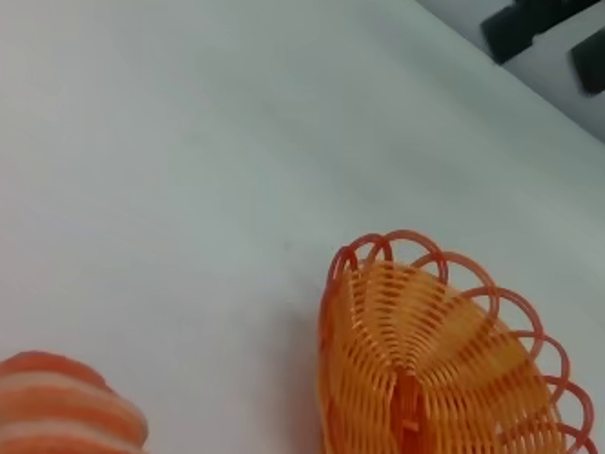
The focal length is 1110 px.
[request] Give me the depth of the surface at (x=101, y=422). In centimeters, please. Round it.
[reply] The camera is 34 cm from the surface at (x=101, y=422).
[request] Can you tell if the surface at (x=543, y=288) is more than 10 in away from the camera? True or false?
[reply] True
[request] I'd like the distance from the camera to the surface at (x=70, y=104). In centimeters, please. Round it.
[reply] 57 cm, roughly.
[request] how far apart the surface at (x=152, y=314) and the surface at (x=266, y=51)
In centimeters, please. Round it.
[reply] Approximately 30 cm.
